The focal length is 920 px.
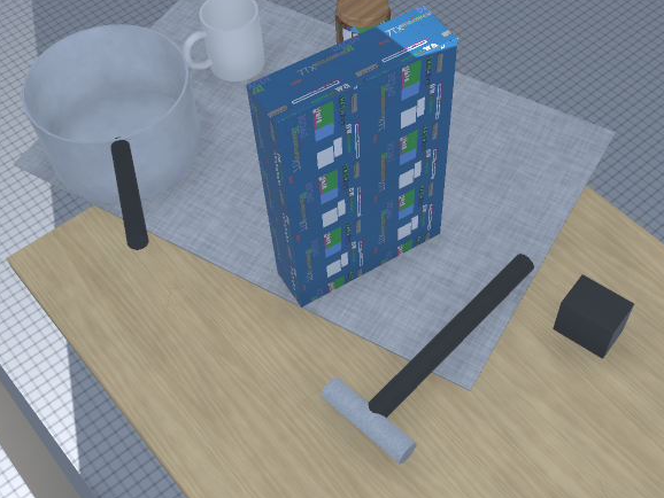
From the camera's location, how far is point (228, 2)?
1.25 metres

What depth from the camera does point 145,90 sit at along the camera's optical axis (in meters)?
1.25

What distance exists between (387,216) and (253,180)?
22.7cm

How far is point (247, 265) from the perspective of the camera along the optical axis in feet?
3.56

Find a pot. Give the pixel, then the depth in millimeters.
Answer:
[109,104], 1242 millimeters

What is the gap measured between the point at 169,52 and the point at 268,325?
38.1 centimetres

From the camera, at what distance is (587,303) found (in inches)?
38.24

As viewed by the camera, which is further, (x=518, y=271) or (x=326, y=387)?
(x=518, y=271)

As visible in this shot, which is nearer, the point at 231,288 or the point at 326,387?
the point at 326,387

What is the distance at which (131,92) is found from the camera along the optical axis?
1.25 m

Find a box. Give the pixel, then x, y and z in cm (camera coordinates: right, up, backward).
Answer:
(355, 150), at (2.3, 9.5, -88.9)

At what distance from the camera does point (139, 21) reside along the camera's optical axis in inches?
92.86

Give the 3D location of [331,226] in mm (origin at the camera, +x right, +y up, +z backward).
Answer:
(-1, 23, -962)

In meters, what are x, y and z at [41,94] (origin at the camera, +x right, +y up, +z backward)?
(-0.363, 0.194, -1.160)

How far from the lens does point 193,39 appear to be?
1.21 meters

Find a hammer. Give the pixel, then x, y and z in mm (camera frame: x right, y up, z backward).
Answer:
(421, 366), at (94, -125, -972)

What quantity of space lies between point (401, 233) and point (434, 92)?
0.21 meters

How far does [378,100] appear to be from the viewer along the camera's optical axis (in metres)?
0.85

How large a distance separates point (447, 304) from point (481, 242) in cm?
9.7
